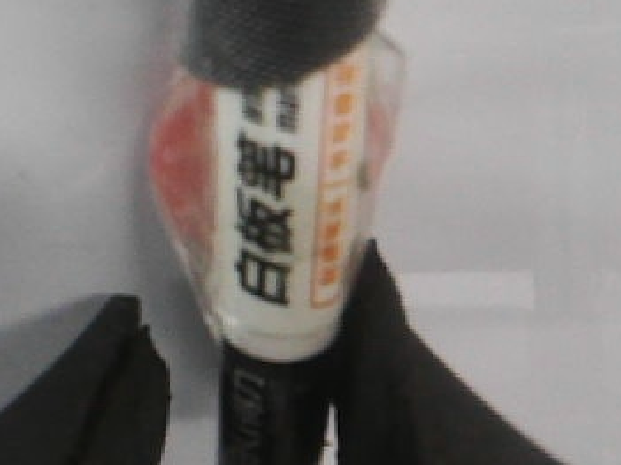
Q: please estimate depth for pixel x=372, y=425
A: 9.6cm
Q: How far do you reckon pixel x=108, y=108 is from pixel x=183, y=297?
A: 3.2cm
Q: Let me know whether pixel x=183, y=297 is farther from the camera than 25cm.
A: No
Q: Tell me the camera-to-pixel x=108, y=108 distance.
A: 10.6cm
